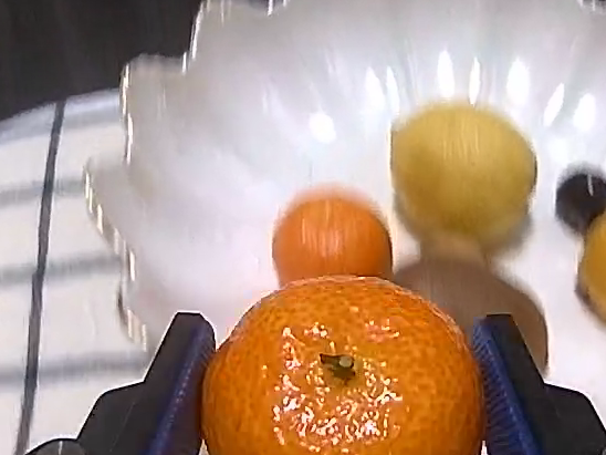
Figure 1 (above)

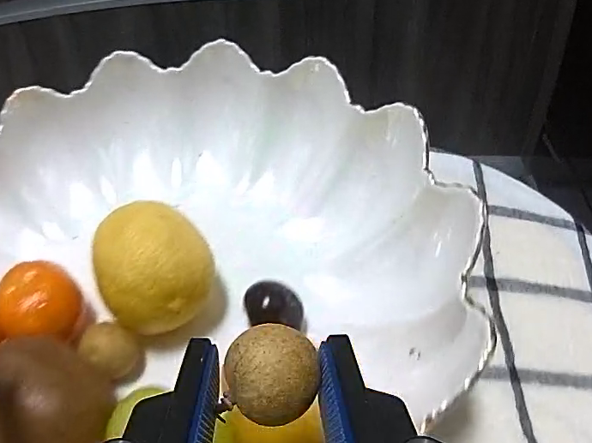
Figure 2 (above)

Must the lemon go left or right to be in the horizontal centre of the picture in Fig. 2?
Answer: right
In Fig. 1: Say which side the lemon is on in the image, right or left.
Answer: right
